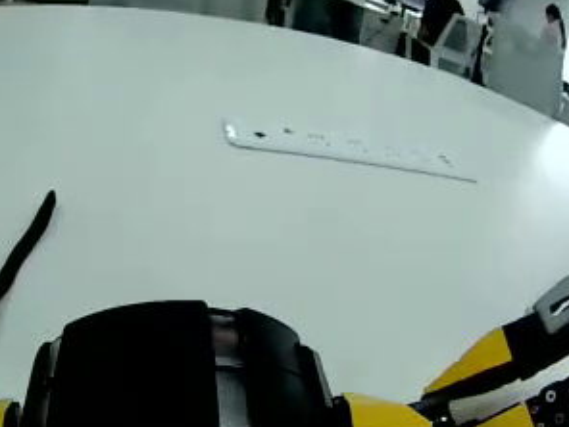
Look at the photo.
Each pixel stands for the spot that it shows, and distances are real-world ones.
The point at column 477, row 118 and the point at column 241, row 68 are 46.9 cm apart.
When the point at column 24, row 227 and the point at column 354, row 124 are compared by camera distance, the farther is the point at column 354, row 124.
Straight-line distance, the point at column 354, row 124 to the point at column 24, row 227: 36.8 cm.
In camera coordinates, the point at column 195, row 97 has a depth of 40.5 cm.
